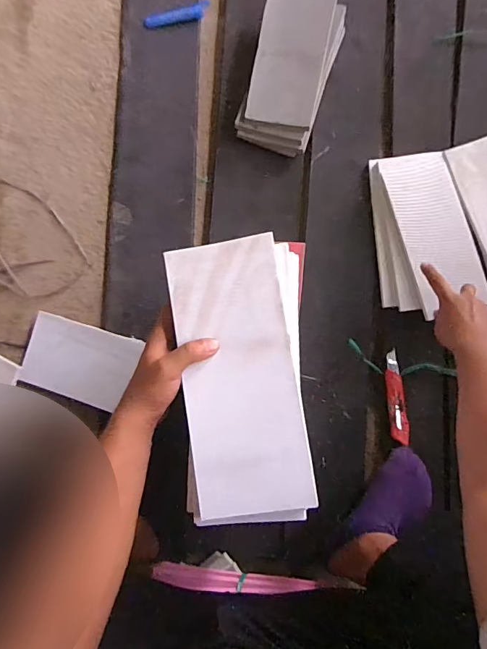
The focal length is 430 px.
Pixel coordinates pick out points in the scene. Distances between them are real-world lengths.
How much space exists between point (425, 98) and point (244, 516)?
82.8 cm

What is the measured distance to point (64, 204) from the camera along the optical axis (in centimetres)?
86.7

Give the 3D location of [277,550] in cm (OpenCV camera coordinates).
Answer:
(5.9, 38.9, 71.4)

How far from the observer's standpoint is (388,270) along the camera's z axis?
0.790 meters

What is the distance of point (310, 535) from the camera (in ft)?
2.337

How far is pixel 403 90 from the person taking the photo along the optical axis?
85.7 cm

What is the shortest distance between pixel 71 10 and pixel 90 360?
2.403ft

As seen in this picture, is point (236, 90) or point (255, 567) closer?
point (255, 567)

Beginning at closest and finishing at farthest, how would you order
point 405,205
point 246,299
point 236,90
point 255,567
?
point 246,299 → point 255,567 → point 405,205 → point 236,90

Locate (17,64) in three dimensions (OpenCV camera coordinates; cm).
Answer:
(-46.7, -53.4, 92.9)

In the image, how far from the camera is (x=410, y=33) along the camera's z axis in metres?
0.846

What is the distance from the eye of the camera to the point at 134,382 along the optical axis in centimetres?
46.8

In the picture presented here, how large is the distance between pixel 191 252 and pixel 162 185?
0.446m

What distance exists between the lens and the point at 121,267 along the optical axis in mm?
839

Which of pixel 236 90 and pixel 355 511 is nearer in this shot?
pixel 355 511

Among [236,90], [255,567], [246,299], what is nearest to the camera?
[246,299]

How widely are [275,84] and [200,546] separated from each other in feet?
2.754

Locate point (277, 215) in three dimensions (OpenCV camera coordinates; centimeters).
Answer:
(6.3, -20.0, 82.0)

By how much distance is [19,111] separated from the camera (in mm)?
901

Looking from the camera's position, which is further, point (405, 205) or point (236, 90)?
point (236, 90)

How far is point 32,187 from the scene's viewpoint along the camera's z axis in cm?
86.7

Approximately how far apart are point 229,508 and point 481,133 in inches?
31.90

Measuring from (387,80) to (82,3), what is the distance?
0.648 m
